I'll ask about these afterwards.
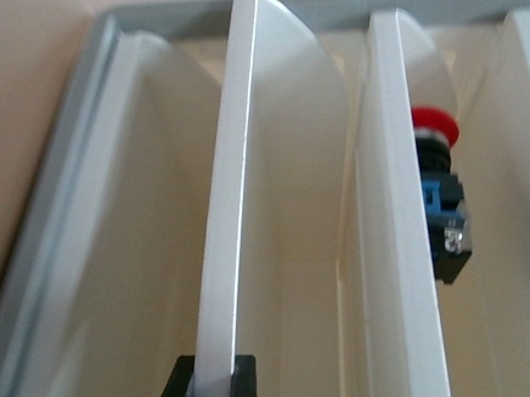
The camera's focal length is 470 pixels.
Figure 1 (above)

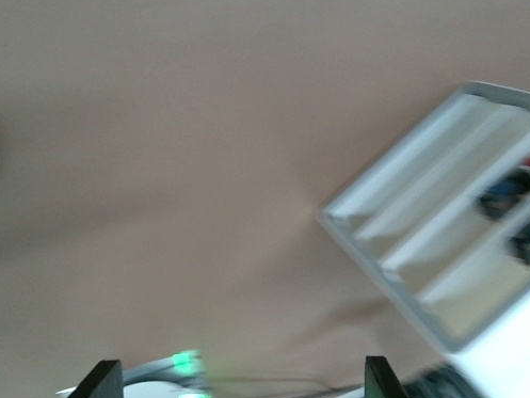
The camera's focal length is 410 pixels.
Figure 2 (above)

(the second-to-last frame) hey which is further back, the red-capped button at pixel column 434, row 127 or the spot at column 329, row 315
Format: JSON {"answer": "spot at column 329, row 315"}
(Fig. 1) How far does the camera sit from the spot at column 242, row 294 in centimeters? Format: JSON {"answer_cm": 17.1}
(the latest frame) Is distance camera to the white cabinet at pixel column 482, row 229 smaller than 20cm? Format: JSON {"answer": false}
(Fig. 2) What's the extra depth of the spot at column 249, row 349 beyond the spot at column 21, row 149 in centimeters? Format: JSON {"answer_cm": 23.9}
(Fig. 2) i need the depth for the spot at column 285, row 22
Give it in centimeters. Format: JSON {"answer_cm": 46.8}
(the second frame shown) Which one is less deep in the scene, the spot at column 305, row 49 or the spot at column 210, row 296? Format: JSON {"answer": "spot at column 305, row 49"}
